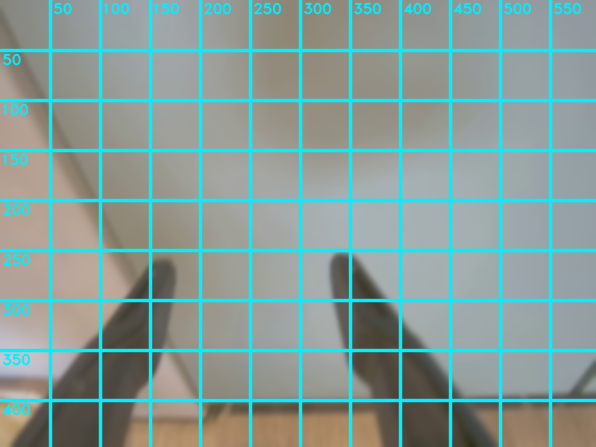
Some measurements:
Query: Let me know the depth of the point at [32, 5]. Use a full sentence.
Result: The camera sees the point at [32, 5] at a depth of 6.6 inches.
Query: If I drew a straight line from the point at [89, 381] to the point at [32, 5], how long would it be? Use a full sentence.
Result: Going straight from the point at [89, 381] to the point at [32, 5] covers 7.6 inches.
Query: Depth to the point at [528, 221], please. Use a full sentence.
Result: In this image, the depth of the point at [528, 221] is roughly 10.8 inches.
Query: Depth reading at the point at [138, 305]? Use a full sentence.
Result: The camera is separated from the point at [138, 305] by 3.2 inches.
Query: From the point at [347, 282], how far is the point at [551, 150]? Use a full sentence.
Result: The distance from the point at [347, 282] to the point at [551, 150] is 8.1 inches.
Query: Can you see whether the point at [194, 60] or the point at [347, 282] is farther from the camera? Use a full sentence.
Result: Given the point at [194, 60] and the point at [347, 282], the farther one from the lens is the point at [194, 60].
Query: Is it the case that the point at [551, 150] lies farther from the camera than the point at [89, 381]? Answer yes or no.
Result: Yes.
